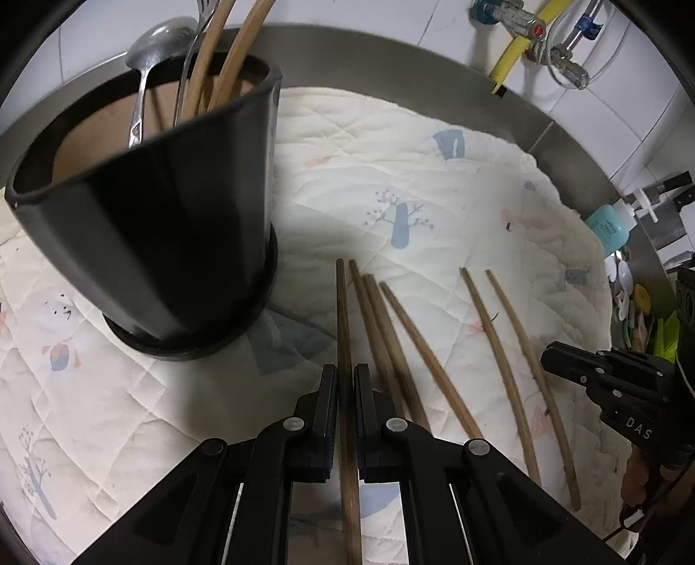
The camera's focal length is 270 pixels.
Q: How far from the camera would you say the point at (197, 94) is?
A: About 2.7 inches.
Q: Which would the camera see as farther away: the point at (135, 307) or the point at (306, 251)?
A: The point at (306, 251) is the more distant one.
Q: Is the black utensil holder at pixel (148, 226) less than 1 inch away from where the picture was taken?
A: no
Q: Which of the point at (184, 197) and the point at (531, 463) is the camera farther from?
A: The point at (531, 463) sits farther back.
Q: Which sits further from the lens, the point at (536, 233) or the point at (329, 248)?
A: The point at (536, 233) sits farther back.
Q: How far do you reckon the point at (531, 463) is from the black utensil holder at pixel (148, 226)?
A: They're about 9.3 inches apart.
